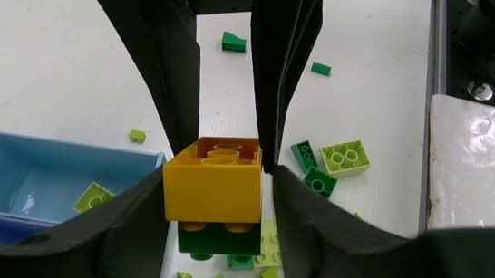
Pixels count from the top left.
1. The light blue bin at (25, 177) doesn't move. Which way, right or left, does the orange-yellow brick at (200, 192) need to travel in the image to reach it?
left
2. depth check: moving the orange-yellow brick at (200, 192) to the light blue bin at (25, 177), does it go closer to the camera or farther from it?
farther
